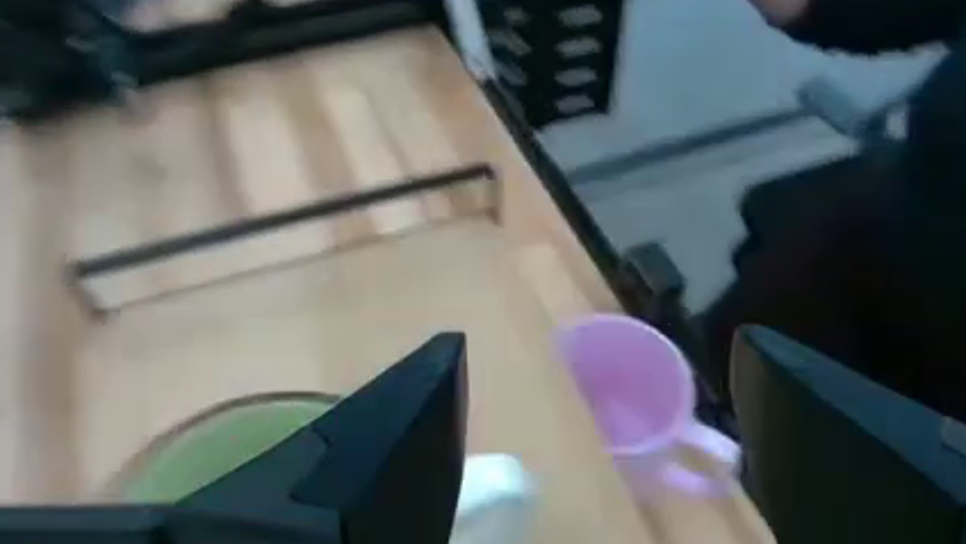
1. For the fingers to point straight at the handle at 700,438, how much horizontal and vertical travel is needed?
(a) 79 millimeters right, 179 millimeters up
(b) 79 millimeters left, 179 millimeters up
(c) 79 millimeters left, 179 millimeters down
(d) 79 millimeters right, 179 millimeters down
d
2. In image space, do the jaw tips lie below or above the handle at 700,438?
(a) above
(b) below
a
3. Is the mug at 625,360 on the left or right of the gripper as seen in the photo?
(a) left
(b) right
b
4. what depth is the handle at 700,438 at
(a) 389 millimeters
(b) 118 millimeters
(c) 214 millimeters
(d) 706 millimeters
a
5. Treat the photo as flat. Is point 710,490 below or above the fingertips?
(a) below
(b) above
a
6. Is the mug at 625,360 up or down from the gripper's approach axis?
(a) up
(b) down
b
